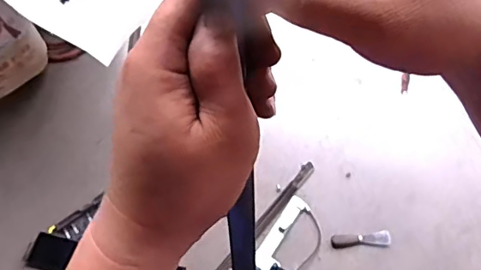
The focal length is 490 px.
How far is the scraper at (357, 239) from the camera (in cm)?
146.7
